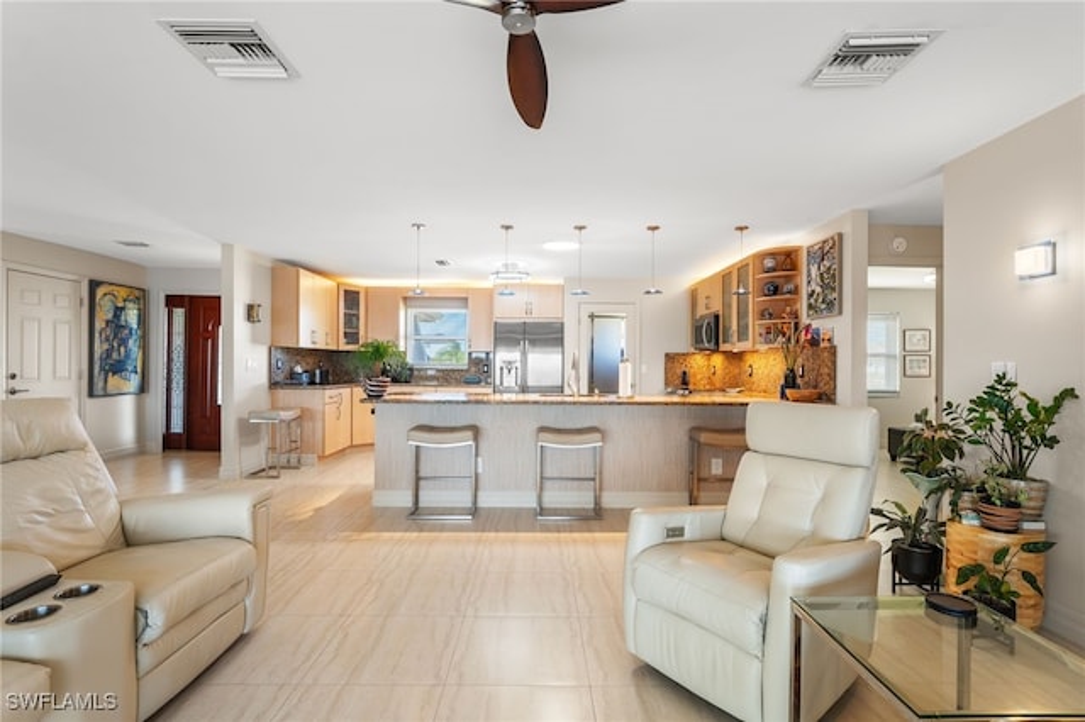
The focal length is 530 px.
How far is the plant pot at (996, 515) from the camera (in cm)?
252.3
